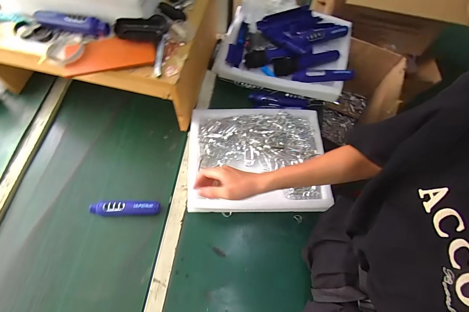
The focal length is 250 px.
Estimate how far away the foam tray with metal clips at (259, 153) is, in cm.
67.1
